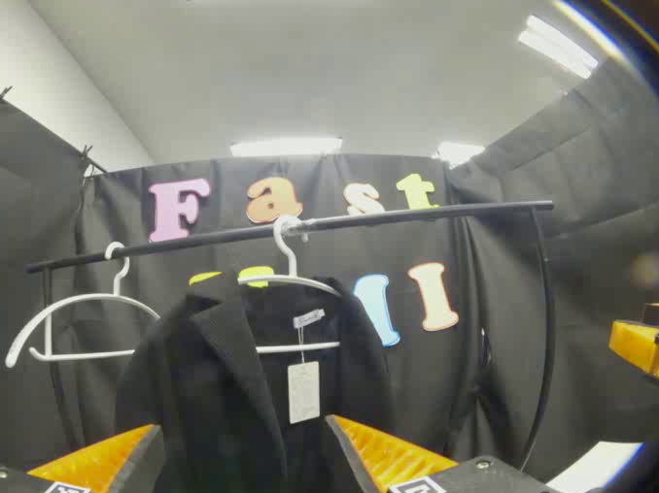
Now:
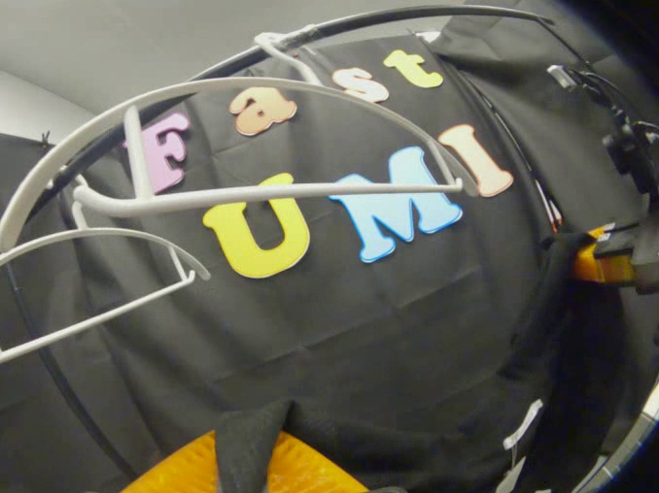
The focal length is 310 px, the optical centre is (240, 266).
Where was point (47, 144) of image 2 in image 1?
[85, 157]
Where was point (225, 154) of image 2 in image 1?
[229, 232]
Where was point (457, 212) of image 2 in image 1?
[395, 338]
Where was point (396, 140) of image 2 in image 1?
[371, 264]
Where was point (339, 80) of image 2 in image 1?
[348, 194]
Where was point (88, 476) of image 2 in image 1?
[19, 452]
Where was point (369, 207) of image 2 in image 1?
hidden
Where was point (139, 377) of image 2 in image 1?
[88, 386]
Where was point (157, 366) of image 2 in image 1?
[107, 383]
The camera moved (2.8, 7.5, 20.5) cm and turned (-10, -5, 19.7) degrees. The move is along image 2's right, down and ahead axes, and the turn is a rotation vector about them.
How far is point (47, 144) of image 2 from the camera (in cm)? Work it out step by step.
Same point in image 1: (85, 157)
Lens distortion: too large to triangulate
Estimated depth ≈ 121.8 cm
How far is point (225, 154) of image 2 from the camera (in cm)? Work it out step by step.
Same point in image 1: (229, 232)
Lens distortion: too large to triangulate
Estimated depth ≈ 101.5 cm
